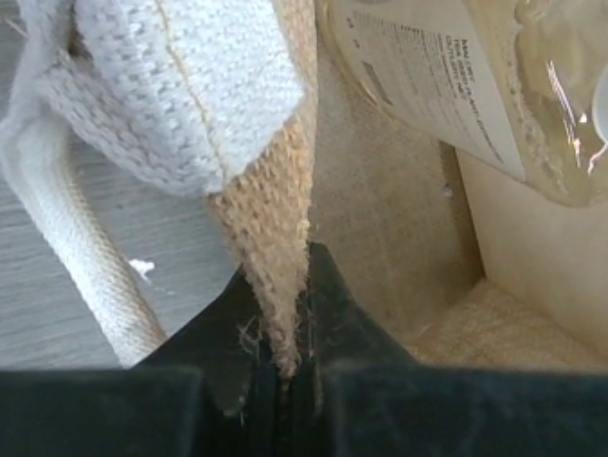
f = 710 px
* **lens-to-surface at (335, 65) distance:** 31.6 cm.
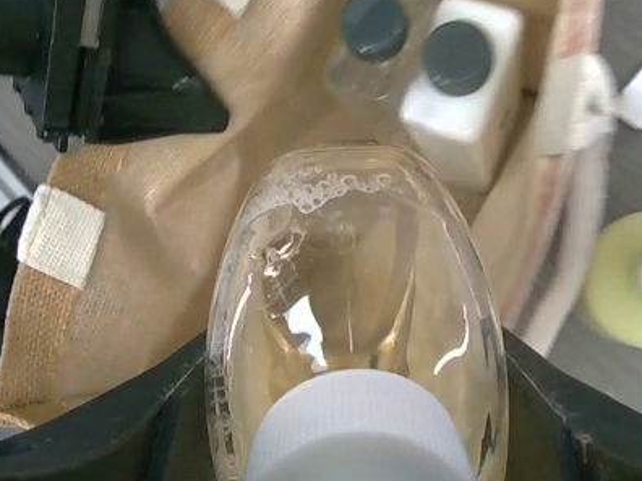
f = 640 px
* **lens-to-surface at (492, 468) distance:** 10.7 cm.
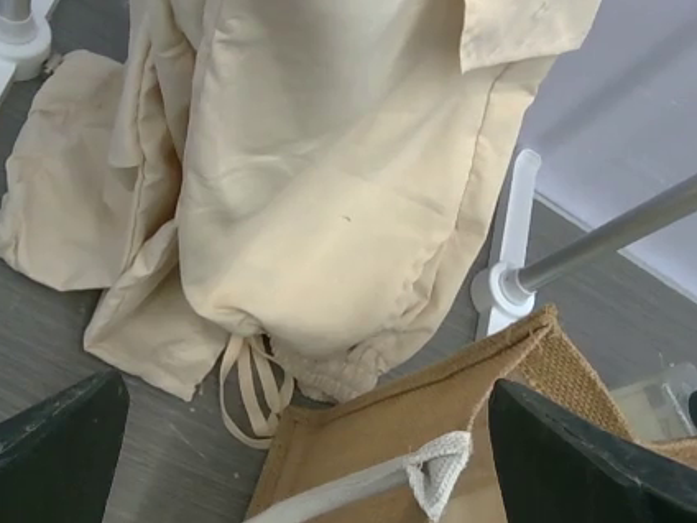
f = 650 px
* **lens-to-surface at (462, 296) distance:** 61.8 cm.
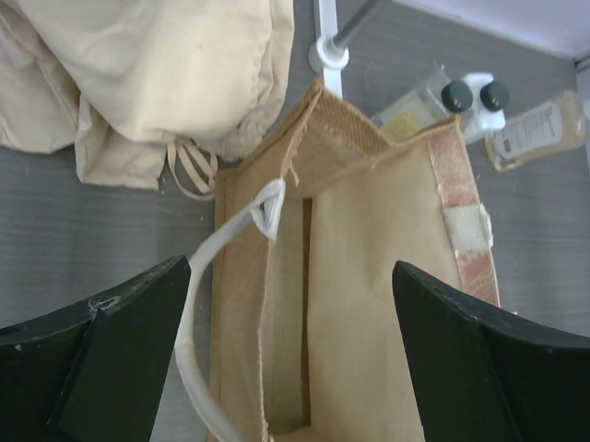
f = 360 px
* **lens-to-surface at (223, 142) distance:** 42.8 cm.
